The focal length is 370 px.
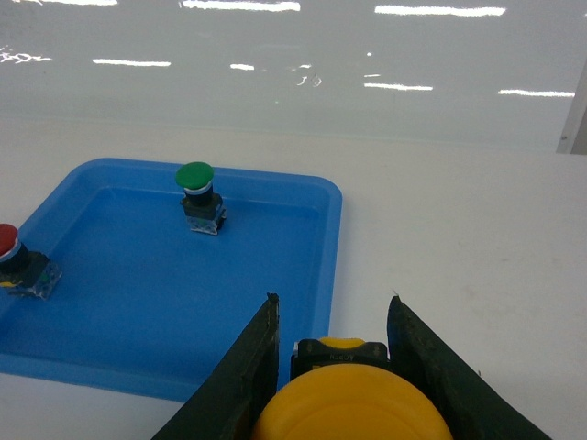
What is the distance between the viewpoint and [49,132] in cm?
57.5

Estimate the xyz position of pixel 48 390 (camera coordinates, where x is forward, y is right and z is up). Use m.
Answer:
(0.303, -0.210, -0.136)

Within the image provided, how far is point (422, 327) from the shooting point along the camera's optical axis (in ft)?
0.277

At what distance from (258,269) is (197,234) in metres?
0.086

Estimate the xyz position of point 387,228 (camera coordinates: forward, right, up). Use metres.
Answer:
(0.423, 0.098, -0.003)

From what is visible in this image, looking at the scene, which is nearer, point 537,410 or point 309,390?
point 309,390

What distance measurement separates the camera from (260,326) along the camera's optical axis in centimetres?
8.3

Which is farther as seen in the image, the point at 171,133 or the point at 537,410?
the point at 171,133

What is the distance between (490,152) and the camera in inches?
20.89

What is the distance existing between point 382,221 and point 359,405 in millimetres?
378

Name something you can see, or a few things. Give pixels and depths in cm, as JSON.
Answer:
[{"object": "yellow button", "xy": [353, 403], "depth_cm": 6.5}, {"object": "green button", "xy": [193, 177], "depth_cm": 36.3}, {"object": "red button", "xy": [8, 240], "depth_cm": 31.2}]

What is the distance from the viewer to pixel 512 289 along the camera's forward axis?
1.211 ft

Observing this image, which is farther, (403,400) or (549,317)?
(549,317)

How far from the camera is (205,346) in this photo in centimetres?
32.3

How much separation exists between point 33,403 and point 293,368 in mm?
320

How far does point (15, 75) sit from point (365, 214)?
612 mm

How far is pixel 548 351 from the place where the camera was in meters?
0.324

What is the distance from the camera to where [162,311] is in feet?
1.141
